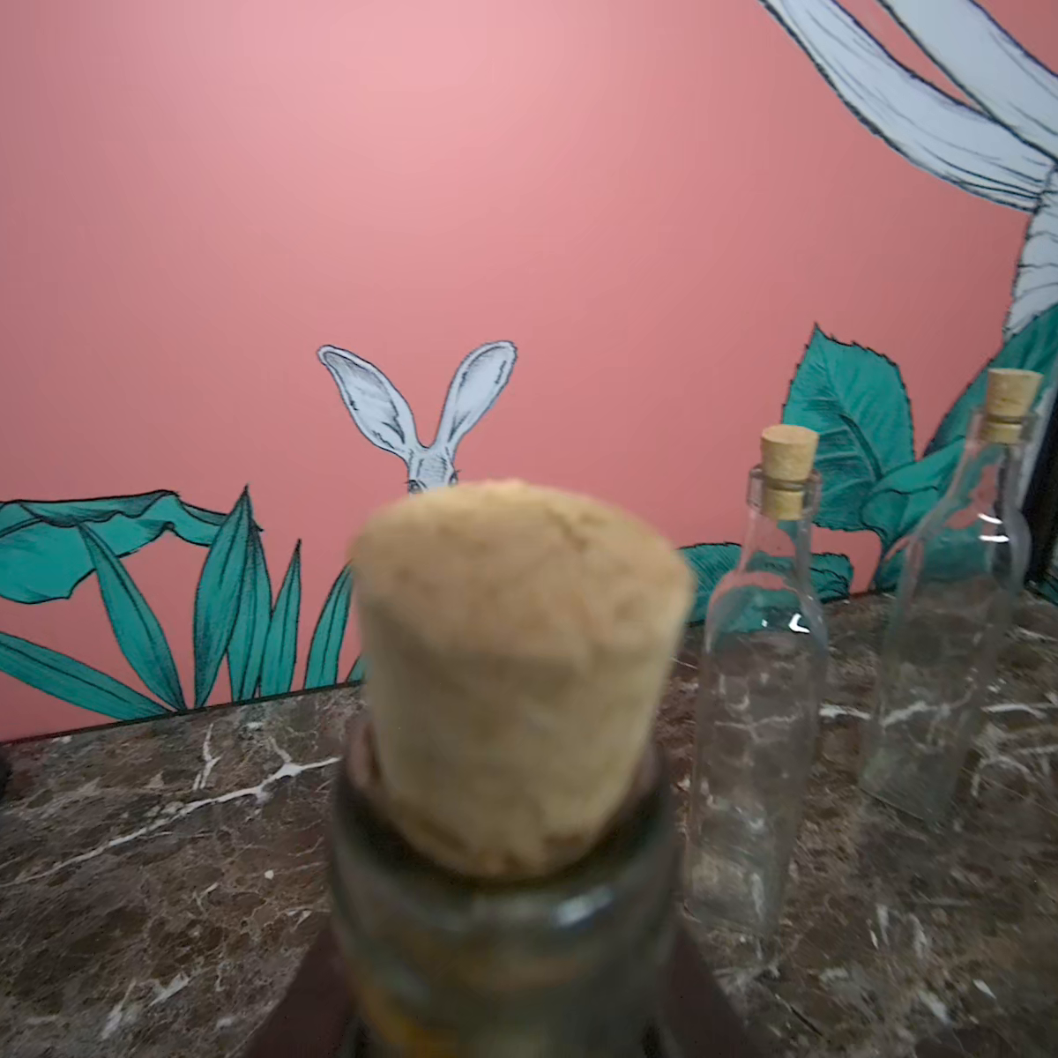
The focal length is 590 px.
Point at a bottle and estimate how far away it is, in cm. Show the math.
Position in the image: (964, 548)
Edge pixels: (883, 800), (1018, 370)
Apparent size = √((1018 - 883)² + (800 - 370)²) = 451 px
Real size ≈ 27.0 cm
Distance = focal length · real size / apparent size = 590 · 27.0 / 451 = 35.3 cm
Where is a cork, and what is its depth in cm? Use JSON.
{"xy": [1011, 387], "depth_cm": 31.5}
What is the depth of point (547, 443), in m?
0.55
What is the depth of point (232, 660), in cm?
56.2
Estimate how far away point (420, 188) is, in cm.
45.9
